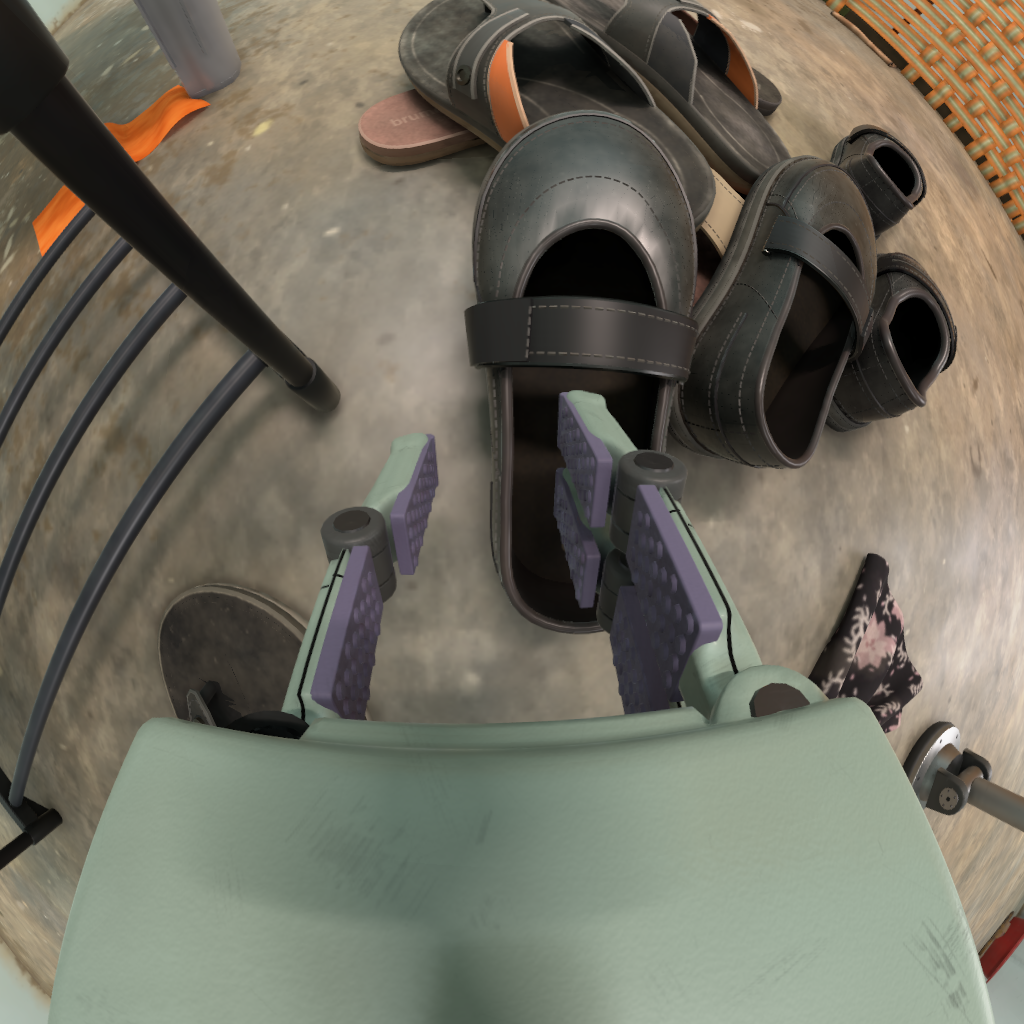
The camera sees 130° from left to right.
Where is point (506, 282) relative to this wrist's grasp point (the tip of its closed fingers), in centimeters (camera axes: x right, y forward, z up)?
(0.2, 1.3, 7.2)

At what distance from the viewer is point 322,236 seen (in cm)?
21.0

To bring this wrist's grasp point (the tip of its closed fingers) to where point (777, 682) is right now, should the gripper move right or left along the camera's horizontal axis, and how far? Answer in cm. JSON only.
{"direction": "right", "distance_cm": 3.5}

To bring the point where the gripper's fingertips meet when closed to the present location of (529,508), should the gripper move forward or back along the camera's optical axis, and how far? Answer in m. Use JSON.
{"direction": "forward", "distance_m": 0.064}

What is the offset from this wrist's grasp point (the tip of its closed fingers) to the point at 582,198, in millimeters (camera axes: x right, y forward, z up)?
(30, 5, 106)

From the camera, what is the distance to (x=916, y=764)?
243mm

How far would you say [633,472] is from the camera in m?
0.087

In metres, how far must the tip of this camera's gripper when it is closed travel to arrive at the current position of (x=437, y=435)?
0.097

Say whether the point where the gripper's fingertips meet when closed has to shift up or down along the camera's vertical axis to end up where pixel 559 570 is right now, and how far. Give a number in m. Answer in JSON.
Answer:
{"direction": "down", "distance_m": 0.034}

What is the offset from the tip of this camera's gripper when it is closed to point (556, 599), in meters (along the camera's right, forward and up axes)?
(0.023, 0.054, -0.044)

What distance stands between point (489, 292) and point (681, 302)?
6.9 cm

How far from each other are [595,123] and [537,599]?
0.200m

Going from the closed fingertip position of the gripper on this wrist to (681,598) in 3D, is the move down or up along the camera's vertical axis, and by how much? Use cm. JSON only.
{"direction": "down", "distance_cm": 2.0}

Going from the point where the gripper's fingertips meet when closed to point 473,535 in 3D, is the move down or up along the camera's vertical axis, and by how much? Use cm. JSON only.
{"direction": "down", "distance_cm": 1.9}

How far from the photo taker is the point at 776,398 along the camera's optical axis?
0.693ft

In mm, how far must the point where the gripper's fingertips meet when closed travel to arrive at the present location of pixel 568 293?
98

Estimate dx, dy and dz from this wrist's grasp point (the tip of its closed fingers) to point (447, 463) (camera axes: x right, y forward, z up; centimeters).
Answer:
(-2.7, 8.7, 1.6)

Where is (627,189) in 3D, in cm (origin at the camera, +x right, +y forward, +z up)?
(4.3, 13.4, 11.9)

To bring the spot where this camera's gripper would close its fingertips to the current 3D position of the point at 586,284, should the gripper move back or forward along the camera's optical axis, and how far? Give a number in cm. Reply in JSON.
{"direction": "forward", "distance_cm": 4.1}
